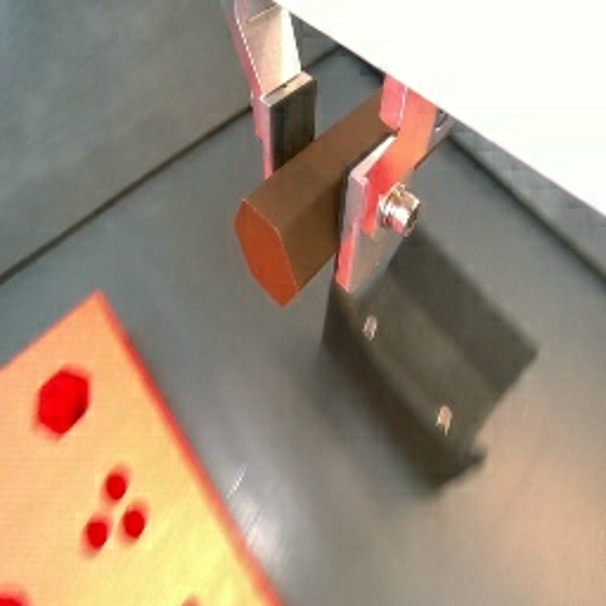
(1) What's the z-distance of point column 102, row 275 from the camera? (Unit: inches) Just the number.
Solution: 12.8
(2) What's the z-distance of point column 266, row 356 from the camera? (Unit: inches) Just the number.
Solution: 11.8
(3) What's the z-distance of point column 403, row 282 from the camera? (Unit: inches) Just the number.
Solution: 12.5
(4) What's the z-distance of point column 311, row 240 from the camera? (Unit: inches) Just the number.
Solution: 5.1
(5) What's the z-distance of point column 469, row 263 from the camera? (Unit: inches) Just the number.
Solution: 13.3
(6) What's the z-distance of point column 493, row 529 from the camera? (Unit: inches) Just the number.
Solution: 10.0
